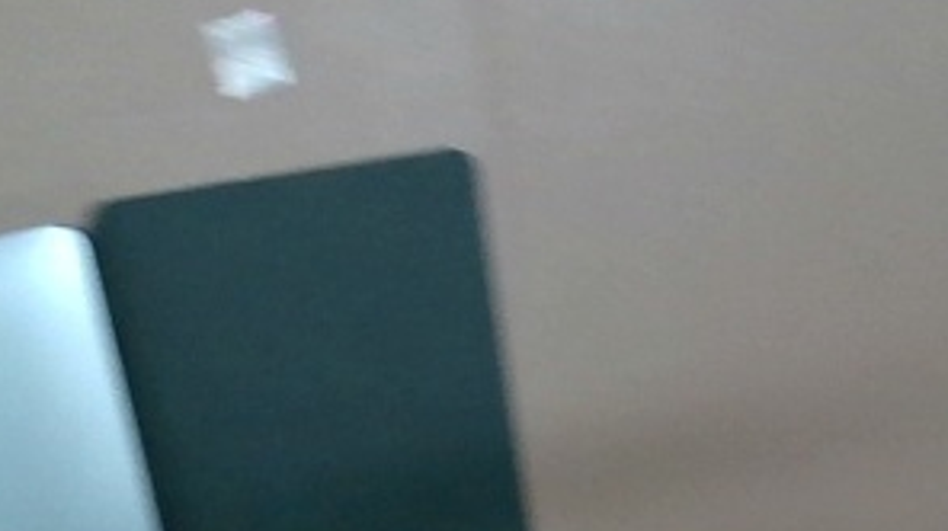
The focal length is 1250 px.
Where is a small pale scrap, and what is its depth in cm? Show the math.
Pixel: (251, 62)
Edge pixels: (235, 13), (260, 93)
Span in pixels = √((260 - 235)² + (93 - 13)²) = 84 px
Real span ≈ 3.2 cm
Depth = focal length · real span / span in pixels = 1250 · 3.2 / 84 = 47.6 cm
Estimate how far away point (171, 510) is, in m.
0.53
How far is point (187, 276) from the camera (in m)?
0.51
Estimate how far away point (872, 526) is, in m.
0.54
